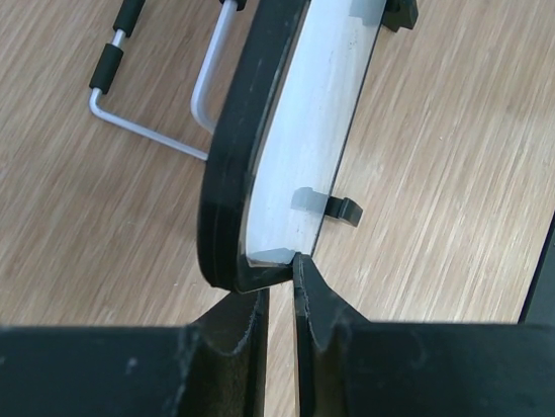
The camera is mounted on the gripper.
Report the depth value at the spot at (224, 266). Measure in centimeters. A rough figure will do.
approx. 8 cm

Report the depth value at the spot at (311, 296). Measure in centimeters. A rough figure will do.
approx. 10 cm

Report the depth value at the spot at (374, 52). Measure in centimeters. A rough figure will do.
approx. 29 cm

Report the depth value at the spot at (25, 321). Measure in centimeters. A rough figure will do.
approx. 21 cm

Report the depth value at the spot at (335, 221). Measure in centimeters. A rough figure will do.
approx. 28 cm

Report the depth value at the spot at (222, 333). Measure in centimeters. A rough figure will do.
approx. 7 cm

